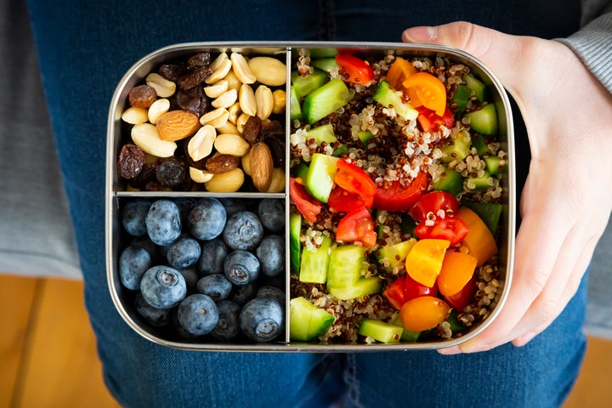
Operator: How far is the yellow tomato piece at (478, 236) from the almond at (261, 166)?
Robot: 4.3 inches.
Operator: Please report the distance between the lens and the stainless steel bento box.
Robot: 16.4 inches.
Operator: Compare the point at (0, 212) with the yellow tomato piece at (478, 236): which one is closer to the camera?
Robot: The yellow tomato piece at (478, 236).
Operator: How far apart, point to point, are the chopped cherry tomato at (444, 229) and the point at (0, 212)?
Robot: 10.9 inches.
Operator: How much distance lies between the blueberry at (163, 286) and the diced cucumber at (295, 240), point to point?
Robot: 2.6 inches.
Operator: Camera distance of the almond at (261, 166)?
Robot: 16.4 inches.
